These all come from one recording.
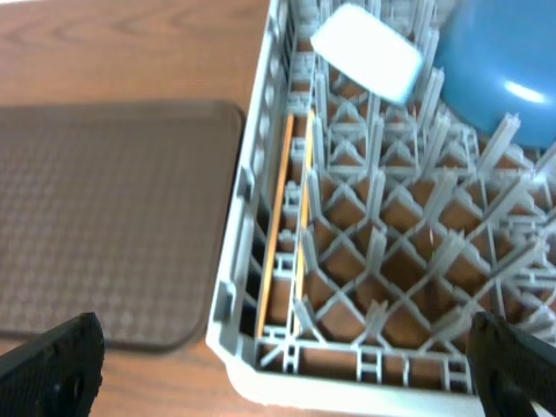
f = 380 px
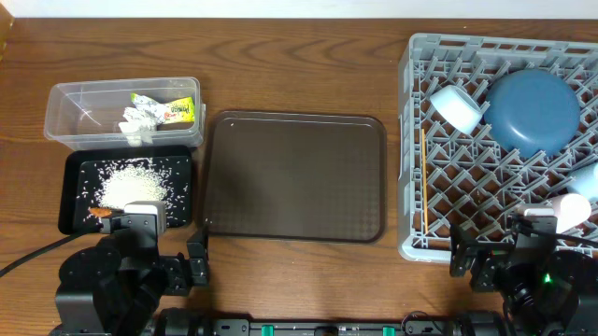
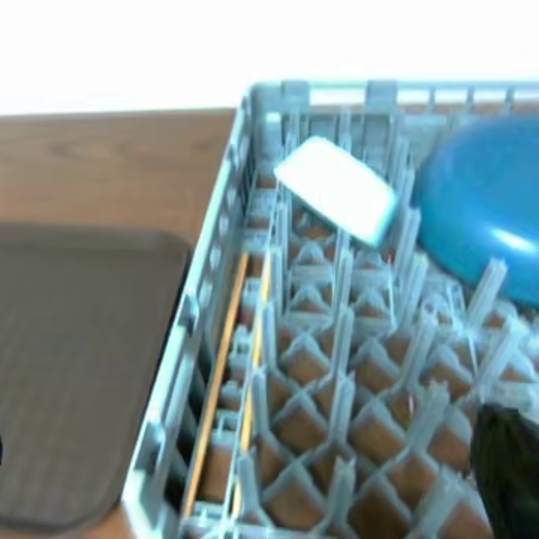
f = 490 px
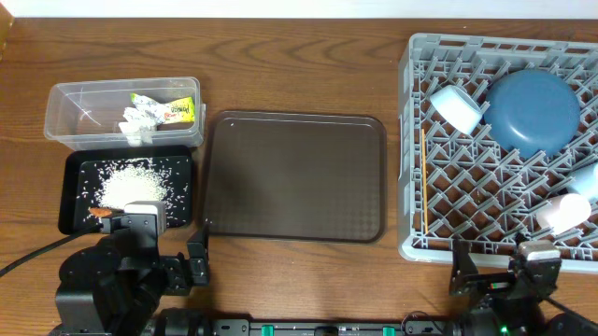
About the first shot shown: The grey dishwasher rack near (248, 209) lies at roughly 308 millimeters from the camera.
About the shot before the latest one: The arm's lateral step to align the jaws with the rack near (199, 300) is 21 millimeters left.
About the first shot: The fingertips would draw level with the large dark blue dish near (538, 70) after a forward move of 265 millimeters.
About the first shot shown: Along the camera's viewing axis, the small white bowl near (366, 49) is 333 millimeters out.
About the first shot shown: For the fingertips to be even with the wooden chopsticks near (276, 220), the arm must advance 256 millimeters.
